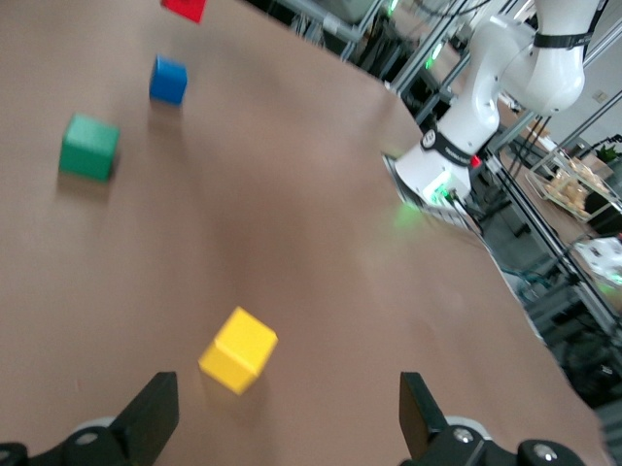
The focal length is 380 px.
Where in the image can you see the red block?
[186,9]

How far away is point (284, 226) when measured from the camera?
0.591 meters

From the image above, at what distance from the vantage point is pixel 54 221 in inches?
15.60

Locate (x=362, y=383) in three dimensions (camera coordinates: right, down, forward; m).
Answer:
(0.059, 0.182, 0.466)

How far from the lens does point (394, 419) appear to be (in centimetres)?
45.5

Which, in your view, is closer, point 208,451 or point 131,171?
point 208,451

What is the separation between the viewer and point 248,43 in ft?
3.514

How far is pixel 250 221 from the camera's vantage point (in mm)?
557

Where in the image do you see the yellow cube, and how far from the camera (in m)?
[239,349], 0.356 m

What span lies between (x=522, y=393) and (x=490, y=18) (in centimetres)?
71.9

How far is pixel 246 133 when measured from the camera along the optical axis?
0.722 meters

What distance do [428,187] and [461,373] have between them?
18.32 inches

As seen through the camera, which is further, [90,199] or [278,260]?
[278,260]

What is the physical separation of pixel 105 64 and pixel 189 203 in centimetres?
32.5

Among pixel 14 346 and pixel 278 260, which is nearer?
pixel 14 346

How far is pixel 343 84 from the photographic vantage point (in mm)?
1273

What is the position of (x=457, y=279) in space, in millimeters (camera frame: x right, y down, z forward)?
(294, 86, 772)

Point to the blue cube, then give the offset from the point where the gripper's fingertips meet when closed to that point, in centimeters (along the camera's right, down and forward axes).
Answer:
[167,80], offset (-22.4, -31.4, 43.5)

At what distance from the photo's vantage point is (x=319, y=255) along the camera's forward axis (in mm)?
589

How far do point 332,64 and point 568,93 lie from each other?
34.03 inches
